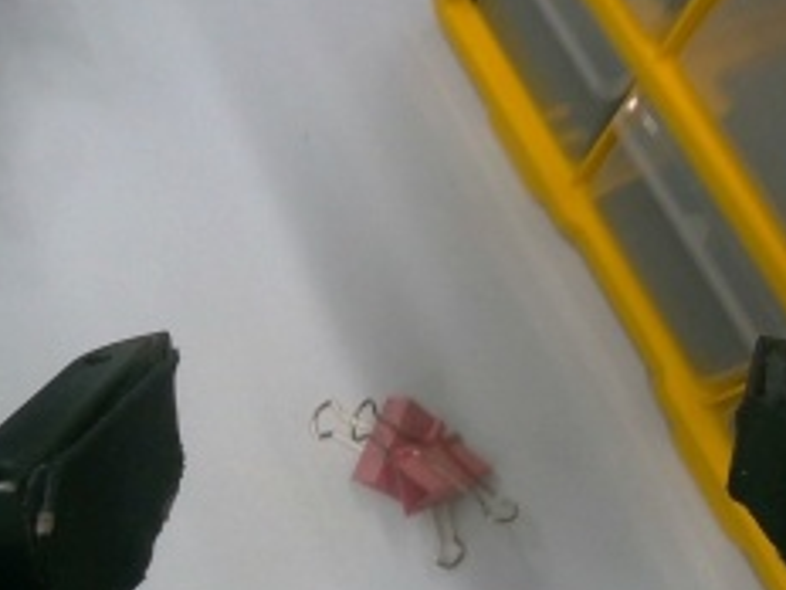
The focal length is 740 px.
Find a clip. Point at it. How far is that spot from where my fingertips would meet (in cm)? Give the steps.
Where the fingertips would meet: at (440, 381), depth ≈ 11.2 cm
Clip: at (418, 462), depth ≈ 31.8 cm
Ahead = object depth - fingertip depth = 31.8 - 11.2 = 20.6 cm
Right of the fingertips ≈ 0.7 cm
Down from the fingertips ≈ 4.7 cm
Total distance = sqrt(ahead^2 + right^2 + down^2) = sqrt(20.6^2 + 0.7^2 + 4.7^2) = 21.1 cm
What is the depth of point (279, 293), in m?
0.360
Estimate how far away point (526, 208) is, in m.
0.384
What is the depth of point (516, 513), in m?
0.337
